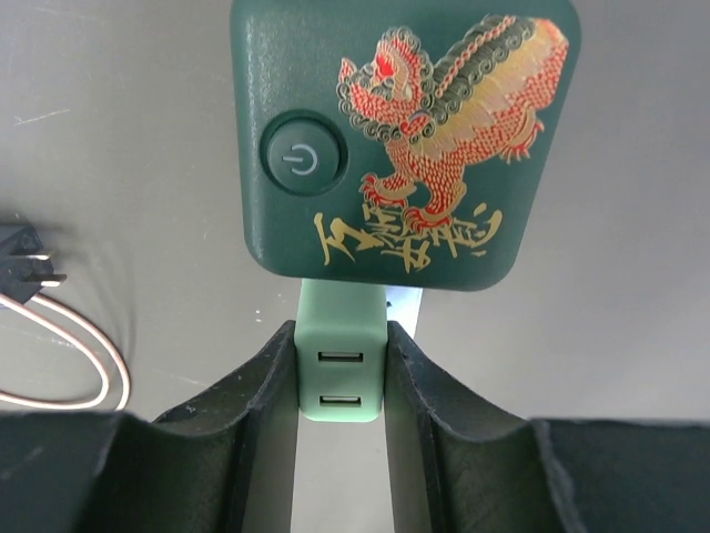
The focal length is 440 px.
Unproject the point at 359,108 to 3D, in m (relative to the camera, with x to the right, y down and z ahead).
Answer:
(0.001, -0.027, 0.072)

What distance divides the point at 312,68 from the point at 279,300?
14.4cm

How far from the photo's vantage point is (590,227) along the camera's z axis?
175 millimetres

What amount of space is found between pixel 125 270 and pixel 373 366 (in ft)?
0.44

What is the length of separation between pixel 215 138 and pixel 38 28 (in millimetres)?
65

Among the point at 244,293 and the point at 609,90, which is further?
the point at 244,293

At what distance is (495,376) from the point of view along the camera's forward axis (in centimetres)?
22.5

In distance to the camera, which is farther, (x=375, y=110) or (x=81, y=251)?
(x=81, y=251)

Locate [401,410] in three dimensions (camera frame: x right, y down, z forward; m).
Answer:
(0.008, 0.026, 0.079)

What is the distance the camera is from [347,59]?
6.8 cm

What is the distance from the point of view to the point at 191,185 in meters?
0.17

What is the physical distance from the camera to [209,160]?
0.17m

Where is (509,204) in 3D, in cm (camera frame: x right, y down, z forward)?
(2.9, -1.2, 8.1)

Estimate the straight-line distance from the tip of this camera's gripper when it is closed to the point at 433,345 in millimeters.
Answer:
79

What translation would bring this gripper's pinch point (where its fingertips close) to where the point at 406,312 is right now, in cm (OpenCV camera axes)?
(2.5, -0.2, 3.3)

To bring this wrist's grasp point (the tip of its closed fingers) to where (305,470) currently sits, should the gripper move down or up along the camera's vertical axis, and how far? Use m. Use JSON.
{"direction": "down", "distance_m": 0.108}

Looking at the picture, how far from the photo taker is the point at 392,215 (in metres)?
0.08

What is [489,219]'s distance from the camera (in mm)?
82

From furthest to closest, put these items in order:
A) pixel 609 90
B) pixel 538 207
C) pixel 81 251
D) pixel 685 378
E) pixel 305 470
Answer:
1. pixel 305 470
2. pixel 685 378
3. pixel 81 251
4. pixel 538 207
5. pixel 609 90

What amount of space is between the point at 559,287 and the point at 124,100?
0.19 meters

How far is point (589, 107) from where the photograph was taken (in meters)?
0.15

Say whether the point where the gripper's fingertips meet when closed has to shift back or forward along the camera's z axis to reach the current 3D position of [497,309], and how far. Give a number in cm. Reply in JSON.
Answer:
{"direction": "forward", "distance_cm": 5.1}

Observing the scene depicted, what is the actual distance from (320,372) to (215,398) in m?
0.05

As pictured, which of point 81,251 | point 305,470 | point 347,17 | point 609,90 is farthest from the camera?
point 305,470

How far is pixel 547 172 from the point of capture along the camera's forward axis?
0.536 ft

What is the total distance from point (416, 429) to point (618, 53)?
144 mm

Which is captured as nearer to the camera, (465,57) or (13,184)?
(465,57)
